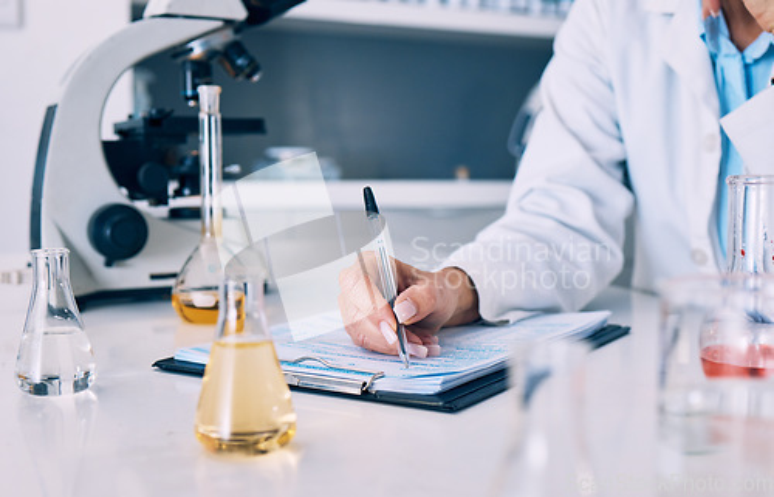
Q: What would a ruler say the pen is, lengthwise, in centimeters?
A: 13.4 cm.
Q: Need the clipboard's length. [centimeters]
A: 32.5 cm.
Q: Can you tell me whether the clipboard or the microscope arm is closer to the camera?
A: The clipboard.
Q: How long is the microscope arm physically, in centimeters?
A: 27.3 cm.
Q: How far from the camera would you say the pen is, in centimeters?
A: 83.1 cm.
